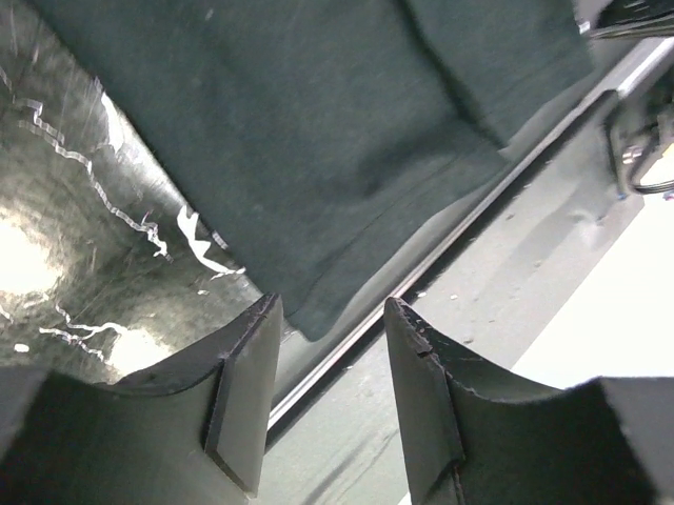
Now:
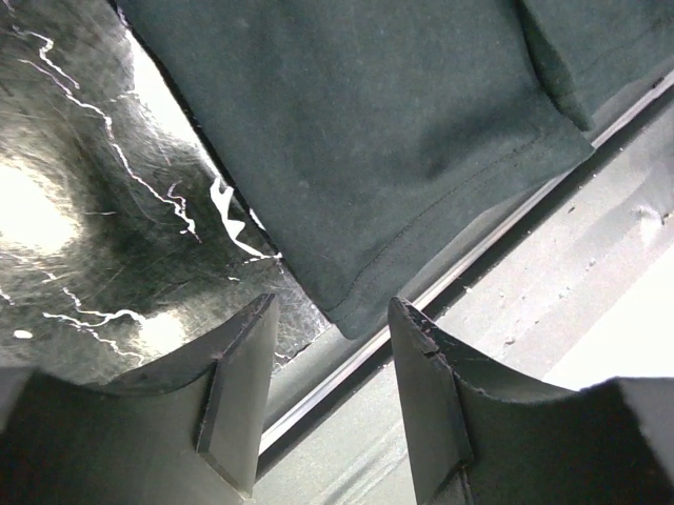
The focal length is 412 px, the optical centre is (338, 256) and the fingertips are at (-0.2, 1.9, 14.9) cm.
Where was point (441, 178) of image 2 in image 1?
[379, 195]
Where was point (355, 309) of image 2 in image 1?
[313, 314]
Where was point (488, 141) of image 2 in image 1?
[416, 162]
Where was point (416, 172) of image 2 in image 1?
[356, 191]
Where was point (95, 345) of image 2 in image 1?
[84, 356]
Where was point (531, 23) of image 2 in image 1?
[441, 65]
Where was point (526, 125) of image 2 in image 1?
[448, 146]
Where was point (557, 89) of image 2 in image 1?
[472, 116]
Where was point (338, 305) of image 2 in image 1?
[296, 311]
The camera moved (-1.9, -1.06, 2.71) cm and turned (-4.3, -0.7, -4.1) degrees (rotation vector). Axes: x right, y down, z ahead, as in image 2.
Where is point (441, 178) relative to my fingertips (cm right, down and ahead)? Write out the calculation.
Match in image 1: (379, 195)
Lens distortion: small
Corrected for the turn = (379, 195) rotated by (4.3, 0.7, 4.1) degrees = (390, 166)
Disparity in x = 390 − 441 = -51 px
Pixels from centre = 390 − 338 = 52 px
Depth = (focal length × move right − pixels from centre × move ahead) / disparity = (412 × (-1.9) − 52 × 2.71) / (-51) = (-782.8 − 140.92) / (-51) = -923.72 / (-51) = 18.1 cm
Right of the camera = (x − centre x) × depth / focal length = (441 − 338) × 18.1 / 412 = 4.5 cm
Down from the camera = (y − centre y) × depth / focal length = (178 − 256) × 18.1 / 412 = -3.4 cm
From the fingertips = (right, down, depth) − fingertips = (4.5, -3.4, 18.1) − (-0.2, 1.9, 14.9) = (4.7, -5.3, 3.2) cm
Would the fingertips close on that exact spot? no
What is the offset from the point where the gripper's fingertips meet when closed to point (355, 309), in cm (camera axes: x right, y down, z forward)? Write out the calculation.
Match in image 1: (313, 314)
Lens distortion: small
Corrected for the turn = (313, 314) rotated by (4.3, 0.7, 4.1) degrees = (315, 281)
Disparity in x = 315 − 355 = -40 px
Pixels from centre = 315 − 338 = -23 px
Depth = (focal length × move right − pixels from centre × move ahead) / disparity = (412 × (-1.9) − (-23) × 2.71) / (-40) = (-782.8 − (-62.33)) / (-40) = -720.47 / (-40) = 18.0 cm
Right of the camera = (x − centre x) × depth / focal length = (355 − 338) × 18.0 / 412 = 0.7 cm
Down from the camera = (y − centre y) × depth / focal length = (309 − 256) × 18.0 / 412 = 2.3 cm
From the fingertips = (right, down, depth) − fingertips = (0.7, 2.3, 18.0) − (-0.2, 1.9, 14.9) = (0.9, 0.4, 3.1) cm
Would the fingertips close on that exact spot? no
